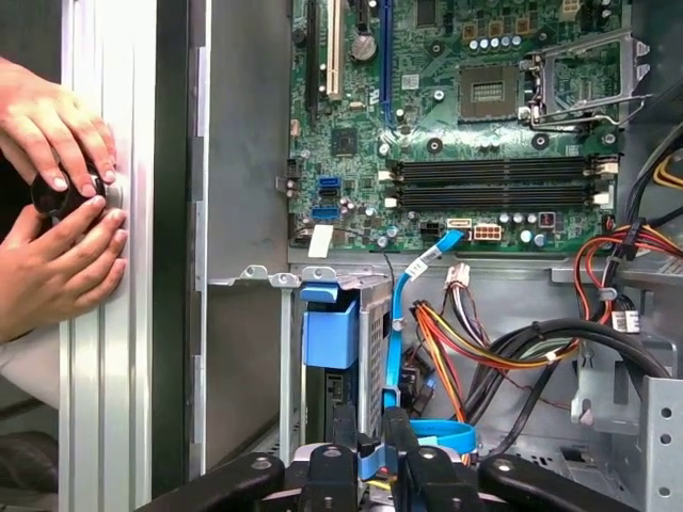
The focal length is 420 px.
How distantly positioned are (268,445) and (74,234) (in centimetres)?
27.2

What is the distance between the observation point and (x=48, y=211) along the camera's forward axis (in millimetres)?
389

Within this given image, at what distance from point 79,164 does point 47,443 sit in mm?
957

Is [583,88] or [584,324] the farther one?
[583,88]

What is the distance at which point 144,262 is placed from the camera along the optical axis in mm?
418

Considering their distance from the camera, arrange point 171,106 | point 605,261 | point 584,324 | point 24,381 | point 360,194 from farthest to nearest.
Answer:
1. point 24,381
2. point 360,194
3. point 605,261
4. point 584,324
5. point 171,106

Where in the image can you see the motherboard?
(470, 138)

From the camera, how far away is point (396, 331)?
0.277 m

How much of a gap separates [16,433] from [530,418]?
1237 mm

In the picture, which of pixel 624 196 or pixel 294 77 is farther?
pixel 294 77

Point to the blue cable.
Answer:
(394, 357)

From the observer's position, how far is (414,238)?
12.83 inches

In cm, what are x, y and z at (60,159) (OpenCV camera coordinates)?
(-25.3, -9.2, 37.6)

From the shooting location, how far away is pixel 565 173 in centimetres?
29.1

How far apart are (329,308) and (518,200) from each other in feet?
0.575

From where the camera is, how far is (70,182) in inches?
15.11

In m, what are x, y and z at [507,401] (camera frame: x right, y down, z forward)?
(0.126, 0.107, 0.319)

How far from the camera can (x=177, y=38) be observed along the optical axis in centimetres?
20.2

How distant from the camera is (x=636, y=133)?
0.955 feet
